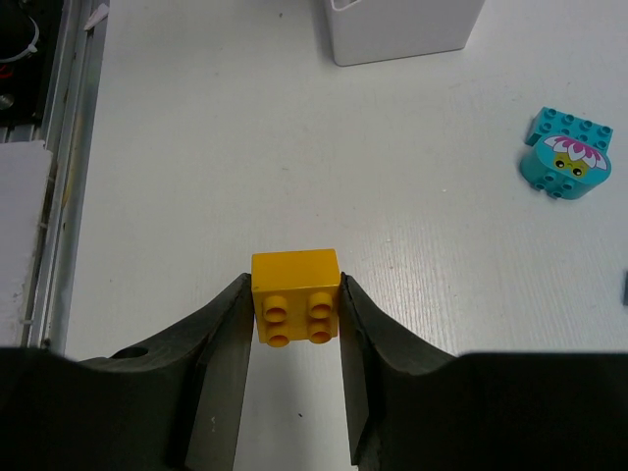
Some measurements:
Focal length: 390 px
est. distance the surface at (314, 366) to the surface at (113, 79):
37.7 centimetres
farther of the surface at (113, 79) and the surface at (596, 282):
The surface at (113, 79)
the surface at (245, 409) depth value:
31.0 centimetres
farther from camera (the surface at (314, 366) vs the surface at (117, 130)):
The surface at (117, 130)
true distance the surface at (117, 130) to the surface at (345, 442):
37.5 centimetres
depth to the surface at (345, 442):
29.8 centimetres
